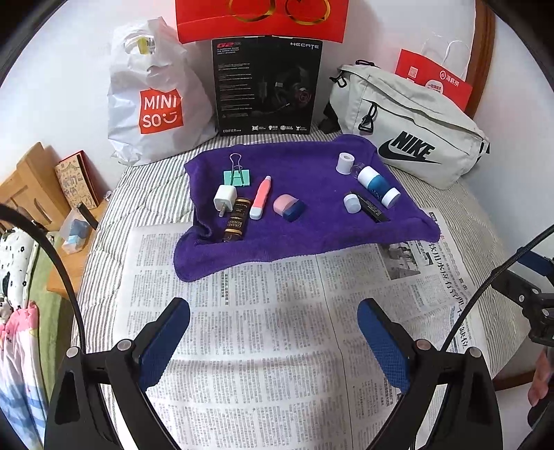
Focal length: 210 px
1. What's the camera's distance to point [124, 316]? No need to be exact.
Looks like 21 centimetres.
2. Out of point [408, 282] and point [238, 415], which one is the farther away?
Point [408, 282] is the more distant one.
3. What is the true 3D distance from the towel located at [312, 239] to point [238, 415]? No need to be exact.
The distance is about 22 centimetres.
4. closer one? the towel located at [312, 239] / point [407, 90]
The towel located at [312, 239] is in front.
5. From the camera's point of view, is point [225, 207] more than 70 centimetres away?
no
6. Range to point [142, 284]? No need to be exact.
24 centimetres or so.
